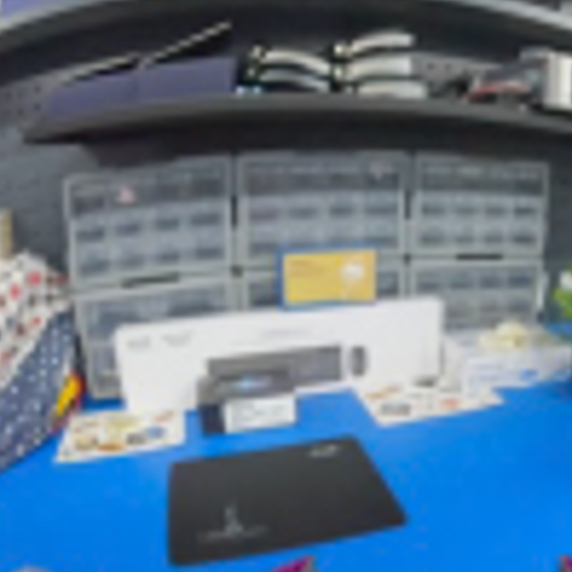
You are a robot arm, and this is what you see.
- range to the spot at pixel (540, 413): 68.1 centimeters
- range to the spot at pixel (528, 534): 42.5 centimeters
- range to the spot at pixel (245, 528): 50.0 centimeters
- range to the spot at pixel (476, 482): 53.1 centimeters
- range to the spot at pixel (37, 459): 67.6 centimeters
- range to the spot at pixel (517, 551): 40.4 centimeters
